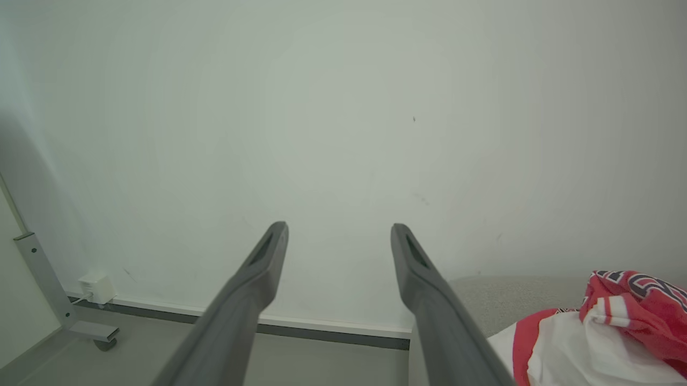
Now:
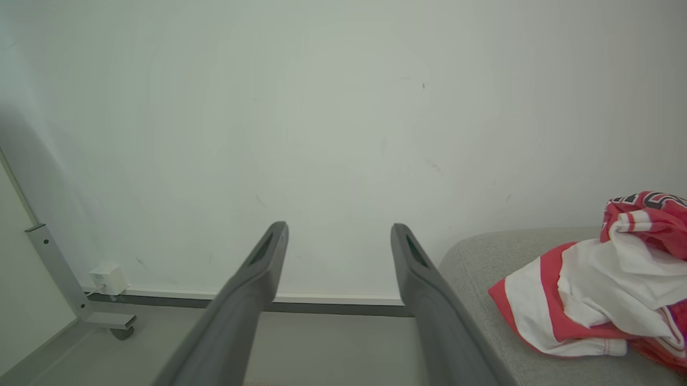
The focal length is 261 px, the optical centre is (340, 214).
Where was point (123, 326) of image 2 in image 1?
[105, 338]
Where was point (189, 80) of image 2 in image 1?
[179, 100]
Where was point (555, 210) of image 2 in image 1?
[548, 252]
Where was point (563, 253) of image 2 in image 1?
[541, 322]
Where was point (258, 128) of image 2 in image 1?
[246, 151]
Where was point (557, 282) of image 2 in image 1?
[528, 360]
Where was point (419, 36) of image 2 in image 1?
[411, 69]
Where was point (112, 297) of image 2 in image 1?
[100, 305]
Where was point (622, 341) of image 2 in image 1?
out of view
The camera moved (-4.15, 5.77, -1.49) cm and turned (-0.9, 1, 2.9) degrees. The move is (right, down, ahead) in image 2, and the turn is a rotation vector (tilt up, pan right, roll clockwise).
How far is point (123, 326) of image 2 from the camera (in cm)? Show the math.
Same point in image 1: (105, 338)
Lens distortion: too large to triangulate
Depth ≈ 72.7 cm
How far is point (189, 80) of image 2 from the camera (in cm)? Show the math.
Same point in image 1: (179, 100)
Lens distortion: small
Corrected for the turn = (179, 100) rotated by (0.9, -1, -2.9) degrees = (166, 102)
Shift in x = 166 - 189 = -23 px
Pixels from centre = 166 - 340 = -174 px
Depth = (focal length · move right - pixels from centre · move ahead) / shift = (261 · (-4.15) - (-174) · (-1.49)) / (-23) = (-1083.15 - 259.26) / (-23) = -1342.41 / (-23) = 58.4 cm
